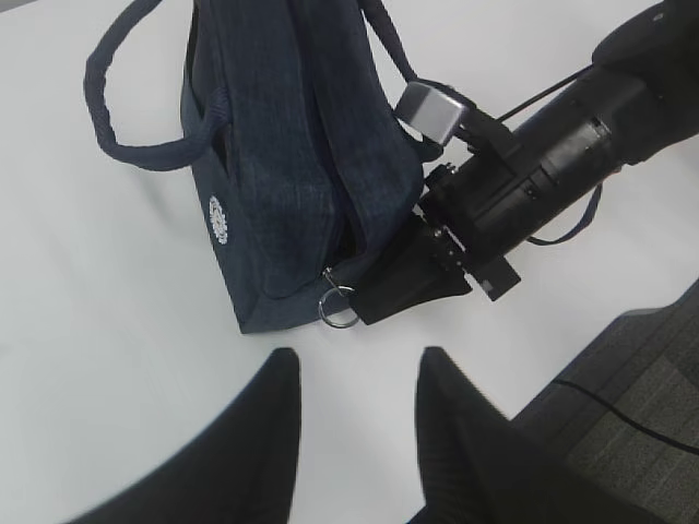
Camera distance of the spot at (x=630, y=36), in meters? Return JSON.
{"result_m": 0.284}
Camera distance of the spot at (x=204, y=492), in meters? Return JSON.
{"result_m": 0.068}
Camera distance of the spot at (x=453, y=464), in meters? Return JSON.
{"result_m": 0.086}
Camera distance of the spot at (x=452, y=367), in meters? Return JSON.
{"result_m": 0.106}
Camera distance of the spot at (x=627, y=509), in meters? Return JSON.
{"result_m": 0.064}
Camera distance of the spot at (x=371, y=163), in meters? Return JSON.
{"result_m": 0.261}
